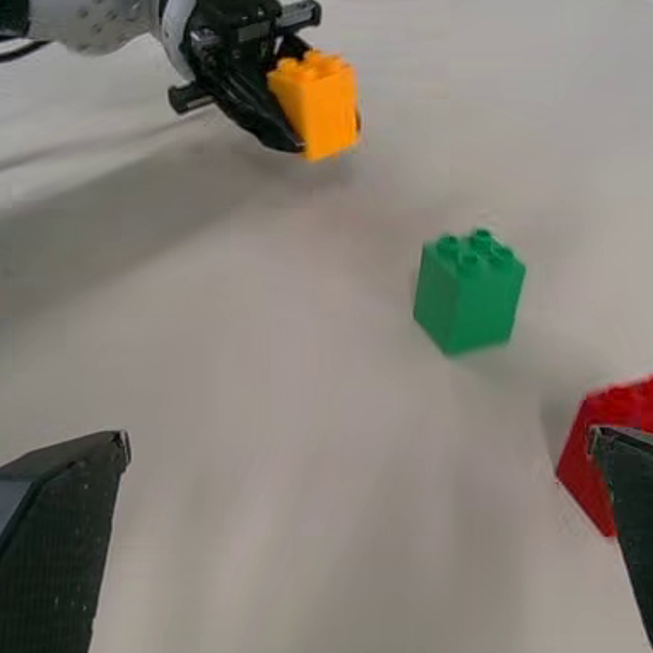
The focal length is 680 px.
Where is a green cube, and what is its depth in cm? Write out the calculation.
Pixel: (470, 276)
Opposite edges: (459, 352), (479, 229)
Size in the image = sqrt((479 - 459)^2 + (352 - 229)^2) = 125 px
Actual size: about 5.1 cm
Depth = focal length * actual size / size in the image = 680 * 5.1 / 125 = 27.7 cm
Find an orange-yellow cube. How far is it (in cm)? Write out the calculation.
Pixel: (311, 88)
Opposite edges: (301, 60), (347, 148)
Size in the image = sqrt((347 - 301)^2 + (148 - 60)^2) = 99 px
Actual size: about 5.4 cm
Depth = focal length * actual size / size in the image = 680 * 5.4 / 99 = 37.1 cm
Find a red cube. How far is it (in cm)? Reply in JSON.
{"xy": [650, 404], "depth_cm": 21.0}
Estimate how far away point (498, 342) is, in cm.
28.7
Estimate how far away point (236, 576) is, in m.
0.204
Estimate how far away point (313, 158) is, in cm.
39.2
